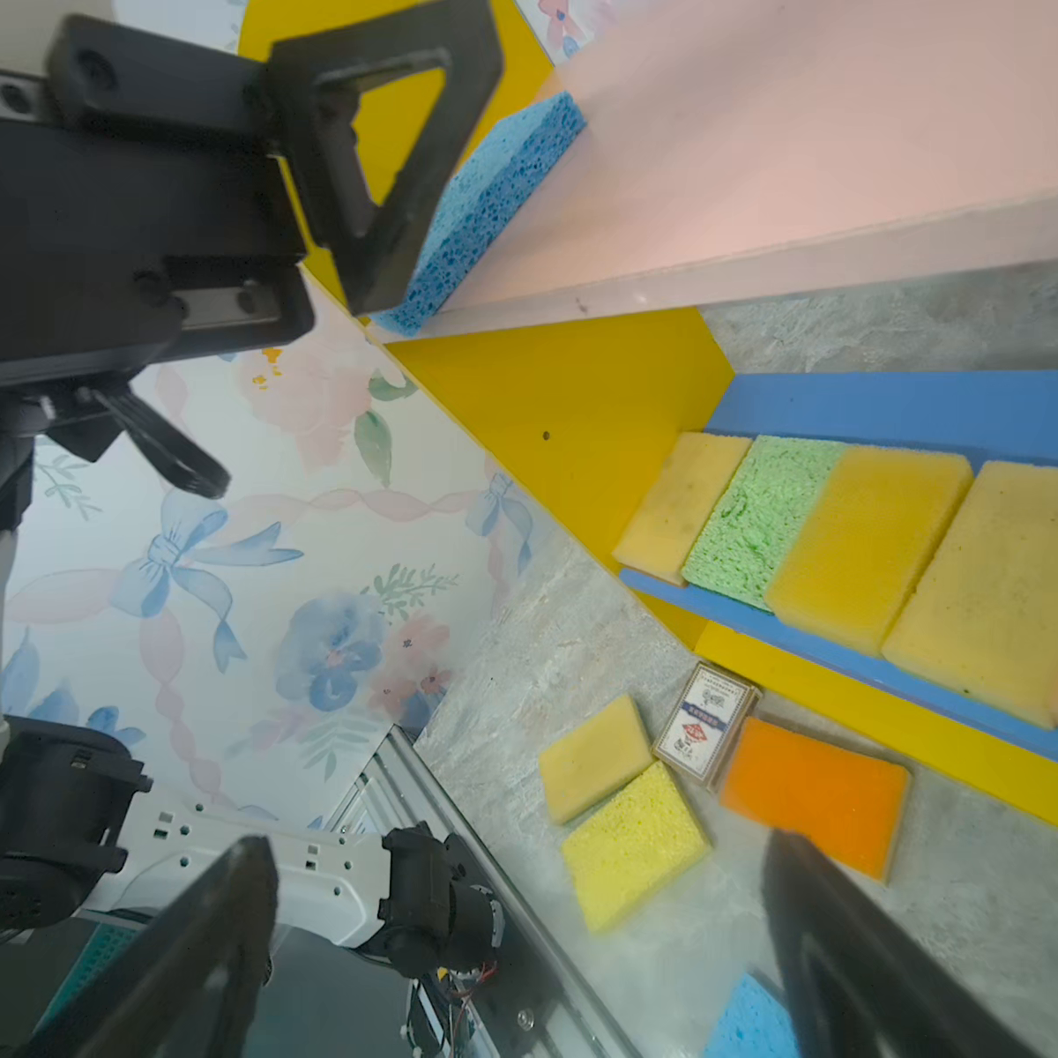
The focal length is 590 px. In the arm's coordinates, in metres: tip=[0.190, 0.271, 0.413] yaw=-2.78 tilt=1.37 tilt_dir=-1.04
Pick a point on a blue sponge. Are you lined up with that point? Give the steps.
Blue sponge: pixel (524, 145)
Spot straight below the gripper: below the image
Offset right in the image ≈ 0.033 m
Offset up in the image ≈ 0.255 m
Image right, in the arm's axes = (cos(yaw), sin(yaw)) = (cos(-2.78), sin(-2.78)) = (-0.935, -0.354)
Image up, in the arm's axes = (-sin(yaw), cos(yaw)) = (0.354, -0.935)
Move = offset right × image right + offset up × image up = 0.033 × (-0.935, -0.354) + 0.255 × (0.354, -0.935) = (0.059, -0.250) m
Goal = tip + move = (0.190, 0.271) + (0.059, -0.250) = (0.249, 0.021) m
Distance to move = √(0.059² + (-0.250)²) = 0.257 m
Lined up (within 0.02 m)? 0.257 ≥ 0.02, so no
